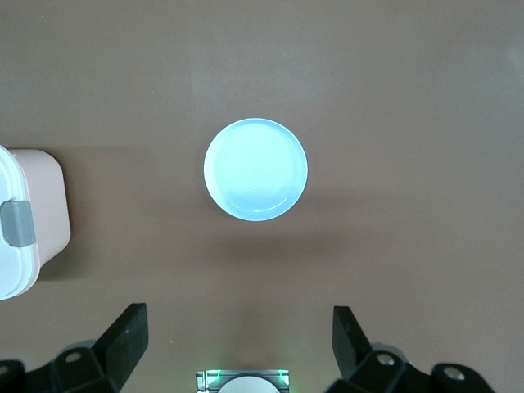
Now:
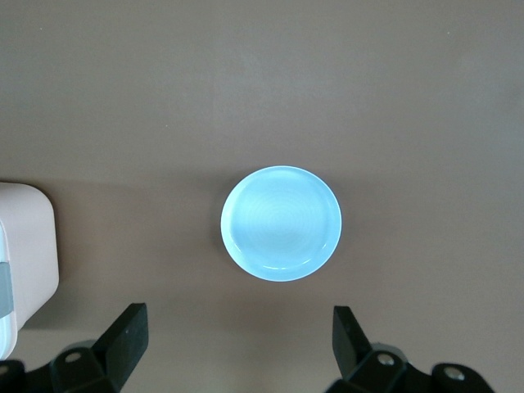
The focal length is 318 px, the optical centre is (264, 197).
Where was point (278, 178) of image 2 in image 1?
[250, 130]
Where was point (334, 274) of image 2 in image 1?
[307, 213]
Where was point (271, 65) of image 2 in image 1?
[236, 34]
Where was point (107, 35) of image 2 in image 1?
[97, 18]
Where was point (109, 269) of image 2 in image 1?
[112, 222]
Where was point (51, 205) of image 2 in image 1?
[60, 167]
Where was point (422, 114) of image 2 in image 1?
[368, 66]
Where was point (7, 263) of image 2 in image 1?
[28, 202]
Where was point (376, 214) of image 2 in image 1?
[338, 157]
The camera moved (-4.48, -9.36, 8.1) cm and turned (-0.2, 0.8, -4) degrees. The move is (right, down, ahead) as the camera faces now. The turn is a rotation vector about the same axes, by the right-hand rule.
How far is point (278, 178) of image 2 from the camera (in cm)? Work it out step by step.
In image 1: (250, 130)
Lens distortion: small
Without the rotation = (250, 130) rotated by (0.2, -0.8, 4) degrees = (250, 128)
Shift in y = 128 - 178 = -50 px
Pixels from centre = 128 - 197 = -69 px
Depth = (focal length · move down - pixels from centre · move ahead) / shift = (318 · (-9.36) - (-69) · 8.1) / (-50) = (-2976.48 - (-558.9)) / (-50) = -2417.58 / (-50) = 48.4 cm
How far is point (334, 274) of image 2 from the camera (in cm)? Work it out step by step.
In image 1: (307, 213)
Lens distortion: small
Without the rotation = (307, 213) rotated by (0.2, -0.8, 4) degrees = (301, 215)
Shift in y = 215 - 274 = -59 px
Pixels from centre = 215 - 197 = 18 px
Depth = (focal length · move down - pixels from centre · move ahead) / shift = (318 · (-9.36) - 18 · 8.1) / (-59) = (-2976.48 - 145.8) / (-59) = -3122.28 / (-59) = 52.9 cm
